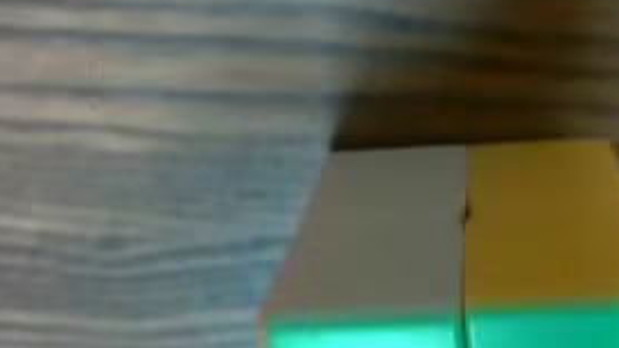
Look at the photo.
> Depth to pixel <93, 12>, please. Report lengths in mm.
131 mm.
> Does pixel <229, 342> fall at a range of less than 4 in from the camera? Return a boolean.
False
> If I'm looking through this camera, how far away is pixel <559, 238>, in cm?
9.4 cm.
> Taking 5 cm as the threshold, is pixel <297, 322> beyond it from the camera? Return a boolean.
True
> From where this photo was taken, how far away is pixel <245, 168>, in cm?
13.8 cm.
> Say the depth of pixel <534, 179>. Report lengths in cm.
11.1 cm.
